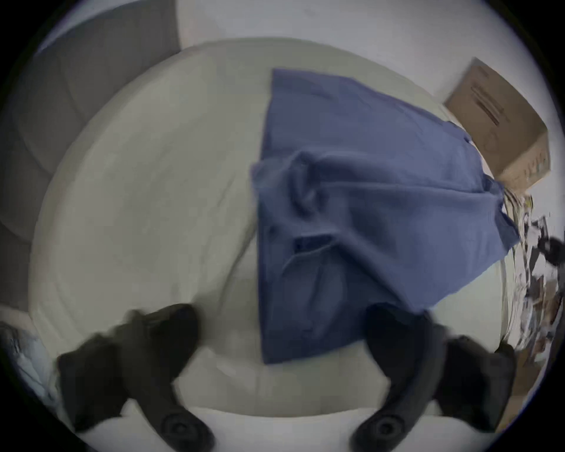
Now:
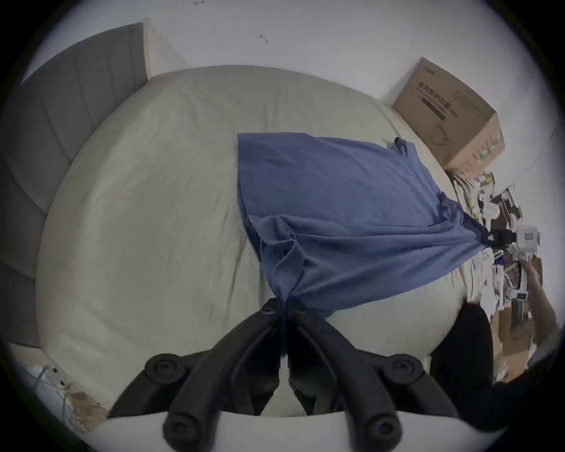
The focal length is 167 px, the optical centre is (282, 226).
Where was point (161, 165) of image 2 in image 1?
[166, 110]
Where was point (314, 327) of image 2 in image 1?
on the gripper
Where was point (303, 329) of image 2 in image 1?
on the gripper
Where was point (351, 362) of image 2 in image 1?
on the gripper
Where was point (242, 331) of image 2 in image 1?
on the gripper
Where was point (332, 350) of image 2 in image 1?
on the gripper
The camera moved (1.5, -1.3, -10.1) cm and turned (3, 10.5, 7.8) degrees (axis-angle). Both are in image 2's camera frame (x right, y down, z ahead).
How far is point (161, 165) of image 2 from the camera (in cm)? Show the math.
Same point in image 1: (166, 110)
Lens distortion: too large to triangulate
Depth ≈ 21.8 cm
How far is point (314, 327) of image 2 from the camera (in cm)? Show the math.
Same point in image 1: it moves with the camera, so can't triangulate
Depth ≈ 6.8 cm
